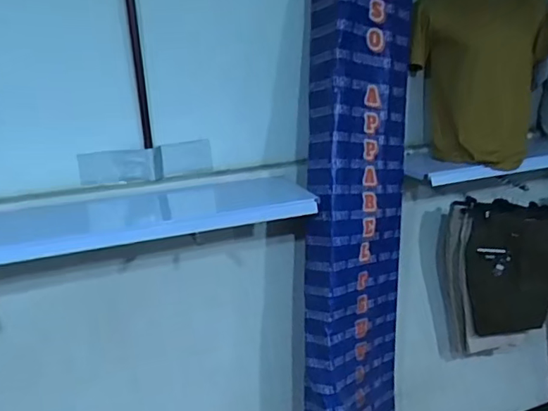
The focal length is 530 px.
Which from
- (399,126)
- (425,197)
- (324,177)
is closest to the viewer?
(324,177)

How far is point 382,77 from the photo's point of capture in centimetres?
158.0

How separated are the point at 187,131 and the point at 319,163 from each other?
0.421m

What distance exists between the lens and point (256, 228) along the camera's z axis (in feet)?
5.589

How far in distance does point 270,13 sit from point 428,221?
896mm

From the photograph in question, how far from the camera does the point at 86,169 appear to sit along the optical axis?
1611 millimetres

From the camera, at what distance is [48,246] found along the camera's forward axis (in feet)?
5.349

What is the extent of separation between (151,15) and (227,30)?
0.694 ft

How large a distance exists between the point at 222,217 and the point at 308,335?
0.477m

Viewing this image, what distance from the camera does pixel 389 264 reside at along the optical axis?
1.729 m

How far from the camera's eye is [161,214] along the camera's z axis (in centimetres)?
171.2

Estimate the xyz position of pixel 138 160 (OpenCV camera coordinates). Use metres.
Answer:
(-0.394, -0.126, 1.629)

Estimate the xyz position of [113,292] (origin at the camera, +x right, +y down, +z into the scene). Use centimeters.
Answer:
(-49.1, 27.2, 166.5)

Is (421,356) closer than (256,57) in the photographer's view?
No

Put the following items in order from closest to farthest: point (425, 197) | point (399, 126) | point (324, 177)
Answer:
point (324, 177) → point (399, 126) → point (425, 197)

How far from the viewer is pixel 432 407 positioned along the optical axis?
2003mm

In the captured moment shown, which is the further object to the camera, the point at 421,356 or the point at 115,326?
the point at 421,356

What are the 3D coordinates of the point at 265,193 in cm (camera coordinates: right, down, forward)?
(-2.4, -3.5, 168.2)

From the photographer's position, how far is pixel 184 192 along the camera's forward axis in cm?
170.9

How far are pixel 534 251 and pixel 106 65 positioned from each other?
4.862 feet

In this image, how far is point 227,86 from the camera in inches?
65.34

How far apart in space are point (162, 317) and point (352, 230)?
0.679 meters

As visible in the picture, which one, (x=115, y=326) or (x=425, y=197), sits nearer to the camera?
(x=115, y=326)
